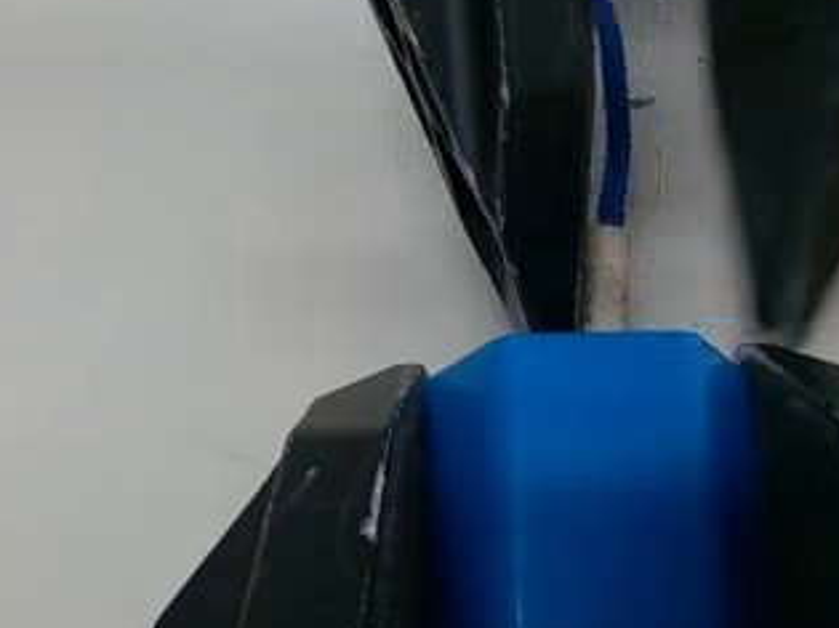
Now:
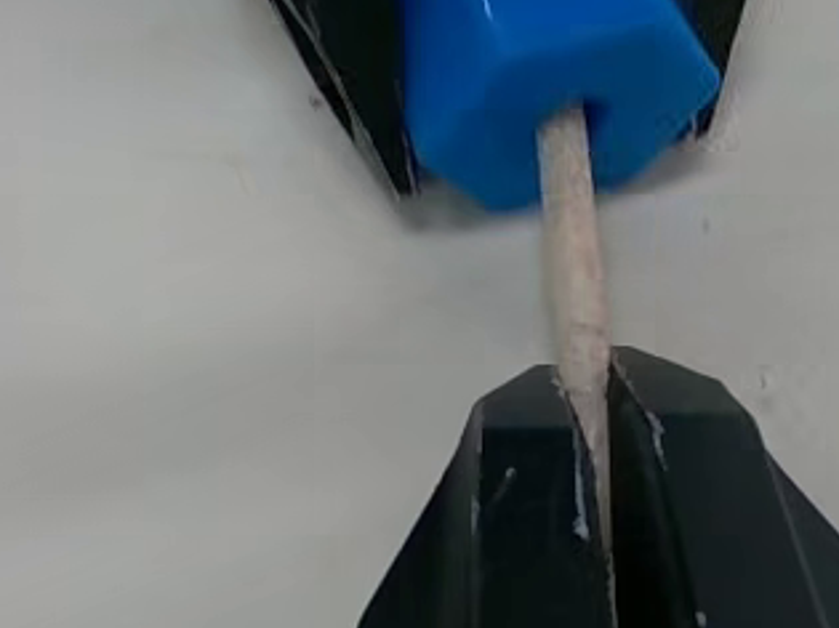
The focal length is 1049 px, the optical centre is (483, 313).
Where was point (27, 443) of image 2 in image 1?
out of view
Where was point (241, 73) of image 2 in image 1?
[309, 364]
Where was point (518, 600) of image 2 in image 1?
on the gripper
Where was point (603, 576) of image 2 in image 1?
on the gripper
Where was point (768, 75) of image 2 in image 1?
out of view
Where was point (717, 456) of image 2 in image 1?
on the gripper
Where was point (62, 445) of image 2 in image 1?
out of view
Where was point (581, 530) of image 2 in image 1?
on the gripper
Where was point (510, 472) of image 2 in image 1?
on the gripper
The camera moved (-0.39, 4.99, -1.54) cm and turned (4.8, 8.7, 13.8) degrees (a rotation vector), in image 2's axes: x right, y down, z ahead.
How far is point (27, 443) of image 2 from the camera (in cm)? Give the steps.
Same point in image 1: out of view, so can't triangulate
Depth by eye ≈ 10.6 cm
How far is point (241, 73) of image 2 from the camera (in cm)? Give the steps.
Same point in image 1: (309, 364)
Lens distortion: small
Without the rotation = (309, 364) rotated by (-4.8, -8.7, -13.8) degrees = (168, 517)
Parallax in y = 517 − 73 = 444 px
Pixels from centre = 517 − 313 = 204 px
Depth = (focal length × move down − pixels from centre × move ahead) / parallax = (1049 × 4.99 − 204 × (-1.54)) / 444 = (5234.51 − (-314.16)) / 444 = 5548.67 / 444 = 12.5 cm
